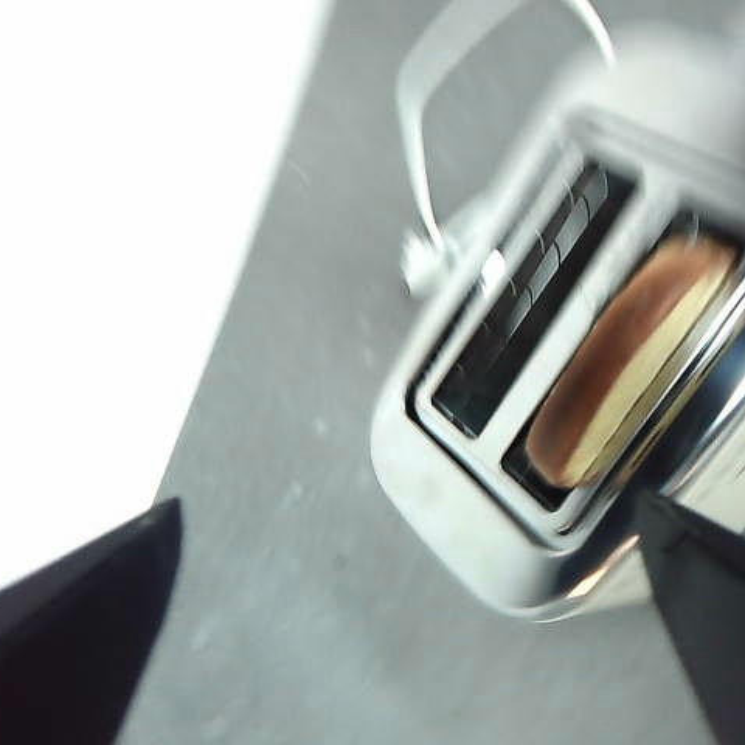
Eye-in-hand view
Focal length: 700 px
The camera sees the toaster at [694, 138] at a depth of 0.285 m.
The bread lies ahead of the gripper tips, along the gripper axis, by 0.131 m.
To center the toaster on the tool axis, the gripper moves 0.114 m to the right and 0.060 m up.
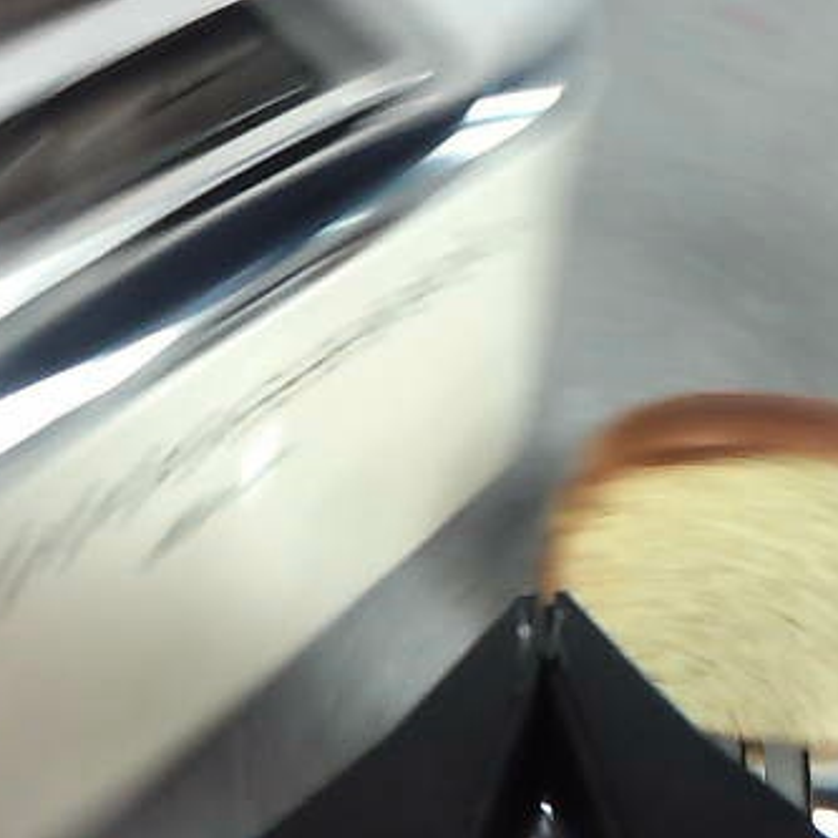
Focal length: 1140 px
The camera sees the bread at a depth of 0.273 m.
The toaster lies ahead of the gripper tips, along the gripper axis, by 0.095 m.
To center the toaster on the tool axis, the gripper moves 0.079 m to the left and 0.023 m up.
